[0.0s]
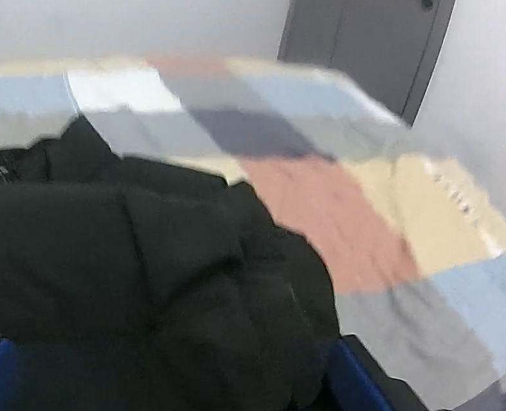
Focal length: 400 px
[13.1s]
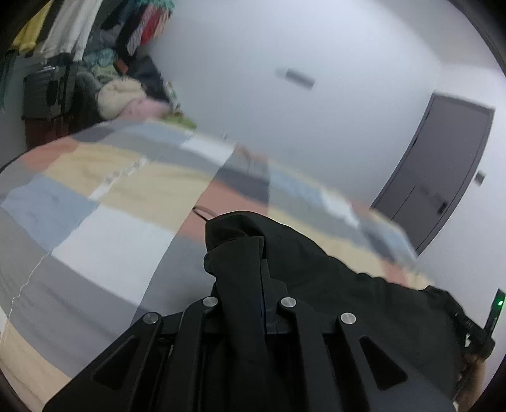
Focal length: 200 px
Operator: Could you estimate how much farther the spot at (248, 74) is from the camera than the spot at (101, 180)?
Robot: about 1.008 m
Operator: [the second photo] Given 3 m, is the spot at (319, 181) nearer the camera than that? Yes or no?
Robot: yes
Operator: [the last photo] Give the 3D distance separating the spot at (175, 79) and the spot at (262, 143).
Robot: about 1.054 m
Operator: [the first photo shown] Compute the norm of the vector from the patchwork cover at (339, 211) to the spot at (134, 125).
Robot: about 0.328 m
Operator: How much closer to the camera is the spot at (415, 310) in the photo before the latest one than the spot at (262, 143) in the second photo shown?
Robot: 1.310 m
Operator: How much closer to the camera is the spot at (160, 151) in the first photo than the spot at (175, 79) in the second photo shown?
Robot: 0.861 m
